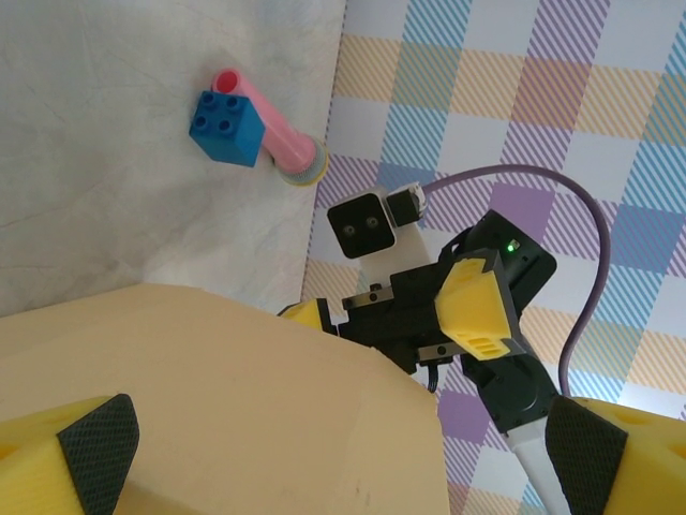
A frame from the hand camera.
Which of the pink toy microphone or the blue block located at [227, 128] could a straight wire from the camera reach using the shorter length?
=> The blue block
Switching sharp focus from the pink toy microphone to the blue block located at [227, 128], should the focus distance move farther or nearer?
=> Nearer
